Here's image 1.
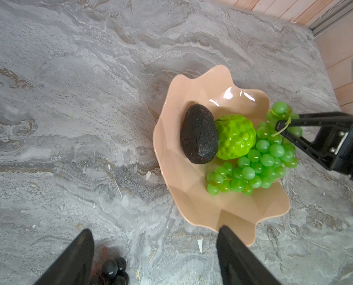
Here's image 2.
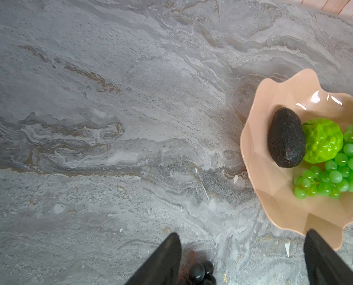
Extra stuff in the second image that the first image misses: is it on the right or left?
left
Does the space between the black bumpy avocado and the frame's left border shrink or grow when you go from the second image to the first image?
shrink
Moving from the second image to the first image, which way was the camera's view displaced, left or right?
right
